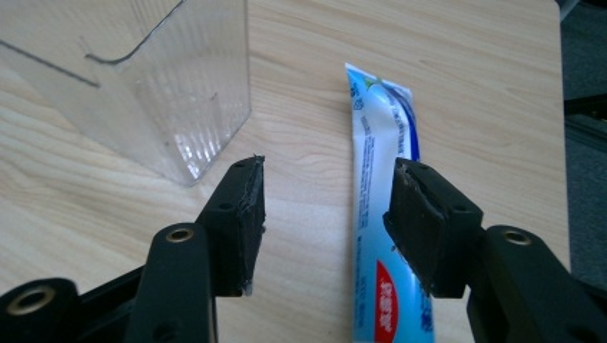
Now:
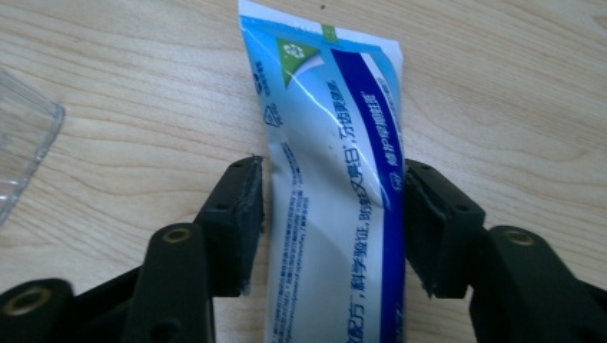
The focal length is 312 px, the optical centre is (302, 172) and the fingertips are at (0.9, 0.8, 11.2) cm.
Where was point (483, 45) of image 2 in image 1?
[451, 96]
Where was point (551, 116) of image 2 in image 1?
[489, 127]
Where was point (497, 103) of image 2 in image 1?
[461, 120]
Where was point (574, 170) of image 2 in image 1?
[505, 151]
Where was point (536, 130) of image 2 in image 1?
[482, 132]
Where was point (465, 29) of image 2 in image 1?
[442, 89]
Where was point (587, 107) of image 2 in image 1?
[507, 125]
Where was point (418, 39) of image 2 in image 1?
[420, 92]
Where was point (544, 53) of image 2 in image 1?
[483, 101]
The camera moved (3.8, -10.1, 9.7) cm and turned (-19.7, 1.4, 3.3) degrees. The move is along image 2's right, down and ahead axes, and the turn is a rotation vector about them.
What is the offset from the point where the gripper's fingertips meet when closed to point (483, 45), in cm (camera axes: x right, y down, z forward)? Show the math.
Match in image 1: (451, 96)
Lens distortion: small
With the camera's turn undone = (451, 96) rotated by (19.7, -1.4, -3.3) degrees = (457, -42)
Shift in y = -42 - 45 = -87 px
Pixels from centre = -42 - 172 = -214 px
Depth = (focal length · move down - pixels from centre · move ahead) / shift = (312 · (-10.1) - (-214) · 9.7) / (-87) = (-3151.2 - (-2075.8)) / (-87) = -1075.4 / (-87) = 12.4 cm
Right of the camera = (x - centre x) · depth / focal length = (483 - 302) · 12.4 / 312 = 7.2 cm
Down from the camera = (y - centre y) · depth / focal length = (45 - 172) · 12.4 / 312 = -5.0 cm
From the fingertips = (right, down, depth) - fingertips = (7.2, -5.0, 12.4) - (0.9, 0.8, 11.2) = (6.3, -5.8, 1.2) cm
Between the fingers? no
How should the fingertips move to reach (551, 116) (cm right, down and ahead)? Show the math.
Match in image 1: (489, 127)
Lens distortion: small
With the camera's turn undone = (489, 127) rotated by (19.7, -1.4, -3.3) degrees = (495, -4)
Shift in y = -4 - 116 = -120 px
Pixels from centre = -4 - 172 = -176 px
Depth = (focal length · move down - pixels from centre · move ahead) / shift = (312 · (-10.1) - (-176) · 9.7) / (-120) = (-3151.2 - (-1707.2)) / (-120) = -1444 / (-120) = 12.0 cm
Right of the camera = (x - centre x) · depth / focal length = (551 - 302) · 12.0 / 312 = 9.6 cm
Down from the camera = (y - centre y) · depth / focal length = (116 - 172) · 12.0 / 312 = -2.2 cm
From the fingertips = (right, down, depth) - fingertips = (9.6, -2.2, 12.0) - (0.9, 0.8, 11.2) = (8.7, -3.0, 0.8) cm
Between the fingers? no
